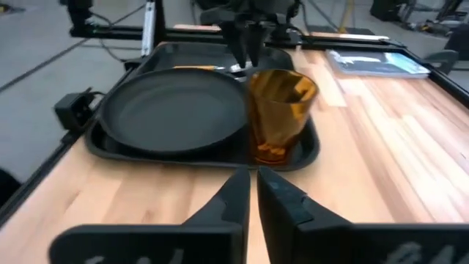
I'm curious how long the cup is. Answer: Maybe 13.3 cm.
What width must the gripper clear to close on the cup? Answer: About 7.5 cm across.
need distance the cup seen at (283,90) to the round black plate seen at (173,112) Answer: They're about 20.5 cm apart.
